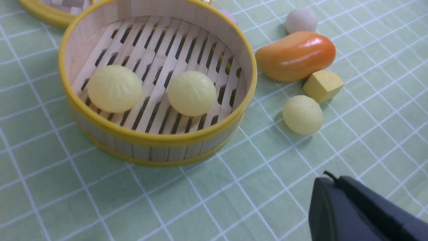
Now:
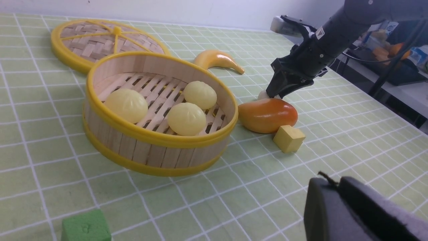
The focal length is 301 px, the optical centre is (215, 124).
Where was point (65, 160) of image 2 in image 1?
[58, 166]
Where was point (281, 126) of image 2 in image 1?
[314, 74]
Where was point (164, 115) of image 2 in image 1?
[165, 85]
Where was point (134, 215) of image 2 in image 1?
[143, 225]
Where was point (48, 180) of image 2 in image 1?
[43, 197]
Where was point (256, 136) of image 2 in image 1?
[282, 86]
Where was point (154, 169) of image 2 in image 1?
[161, 163]
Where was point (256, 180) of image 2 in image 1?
[281, 151]
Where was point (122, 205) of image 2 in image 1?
[128, 215]
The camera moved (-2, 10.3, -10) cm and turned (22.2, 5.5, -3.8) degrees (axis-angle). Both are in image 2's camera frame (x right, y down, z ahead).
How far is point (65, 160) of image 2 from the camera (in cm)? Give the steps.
In image 1: (58, 166)
Lens distortion: small
Corrected for the turn = (58, 166) rotated by (-22.2, -5.5, 3.8) degrees = (-15, 291)
Disparity in y = 291 - 160 = 131 px
Pixels from centre = 291 - 124 = 167 px
Depth = (focal length * move down - pixels from centre * move ahead) / disparity = (301 * 10.3 - 167 * (-10)) / 131 = (3100.3 - (-1670)) / 131 = 4770.3 / 131 = 36.4 cm
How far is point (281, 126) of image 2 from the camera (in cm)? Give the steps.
In image 1: (314, 74)
Lens distortion: small
Corrected for the turn = (314, 74) rotated by (-22.2, -5.5, 3.8) degrees = (283, 198)
Disparity in y = 198 - 126 = 72 px
Pixels from centre = 198 - 124 = 74 px
Depth = (focal length * move down - pixels from centre * move ahead) / disparity = (301 * 10.3 - 74 * (-10)) / 72 = (3100.3 - (-740)) / 72 = 3840.3 / 72 = 53.3 cm
